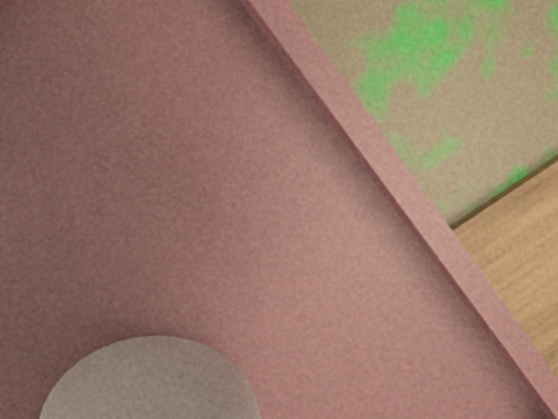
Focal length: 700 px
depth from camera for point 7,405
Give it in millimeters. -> around 149 millimeters
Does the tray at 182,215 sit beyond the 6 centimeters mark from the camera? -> yes
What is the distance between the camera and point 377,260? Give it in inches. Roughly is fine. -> around 6 inches
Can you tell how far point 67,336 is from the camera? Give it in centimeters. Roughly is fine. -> around 15 centimeters
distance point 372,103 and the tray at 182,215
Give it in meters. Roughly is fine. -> around 0.05 meters
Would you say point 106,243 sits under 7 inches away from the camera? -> yes
